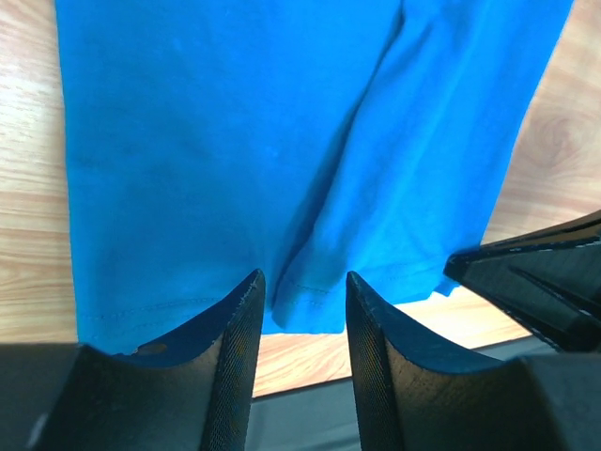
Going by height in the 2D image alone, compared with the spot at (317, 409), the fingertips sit higher.
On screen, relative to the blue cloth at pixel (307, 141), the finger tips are lower.
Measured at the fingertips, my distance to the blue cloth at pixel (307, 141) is 5.5 centimeters.
